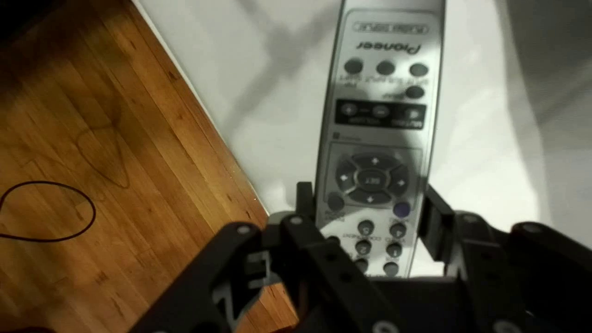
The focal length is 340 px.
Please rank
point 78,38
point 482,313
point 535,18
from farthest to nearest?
point 78,38 → point 535,18 → point 482,313

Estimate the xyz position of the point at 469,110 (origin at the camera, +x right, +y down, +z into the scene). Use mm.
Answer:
(118, -40, 235)

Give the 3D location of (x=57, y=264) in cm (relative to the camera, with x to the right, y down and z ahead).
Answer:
(-71.7, 28.7, 100.7)

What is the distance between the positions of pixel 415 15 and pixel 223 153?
72.5cm

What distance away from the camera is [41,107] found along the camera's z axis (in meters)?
0.845

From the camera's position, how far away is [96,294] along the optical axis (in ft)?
3.367

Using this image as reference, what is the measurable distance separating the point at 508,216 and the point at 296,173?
162 millimetres

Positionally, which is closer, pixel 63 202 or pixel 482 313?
pixel 482 313

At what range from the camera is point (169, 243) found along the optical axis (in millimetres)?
933

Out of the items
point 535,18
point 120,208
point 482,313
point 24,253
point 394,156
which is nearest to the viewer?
point 482,313

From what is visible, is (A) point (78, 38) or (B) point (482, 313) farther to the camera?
(A) point (78, 38)

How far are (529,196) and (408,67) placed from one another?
0.568 ft

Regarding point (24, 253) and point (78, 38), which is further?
point (24, 253)

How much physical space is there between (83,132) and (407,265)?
928 mm

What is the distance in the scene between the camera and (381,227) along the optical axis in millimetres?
146

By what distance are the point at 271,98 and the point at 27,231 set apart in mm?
1080

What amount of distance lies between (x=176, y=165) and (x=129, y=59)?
0.873ft

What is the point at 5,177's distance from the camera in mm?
928

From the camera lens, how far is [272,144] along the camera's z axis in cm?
26.7

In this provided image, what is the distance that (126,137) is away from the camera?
84.3cm

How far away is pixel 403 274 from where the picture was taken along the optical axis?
150mm

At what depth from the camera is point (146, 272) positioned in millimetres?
976

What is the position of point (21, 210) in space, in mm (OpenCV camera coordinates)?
(-784, 120, 959)
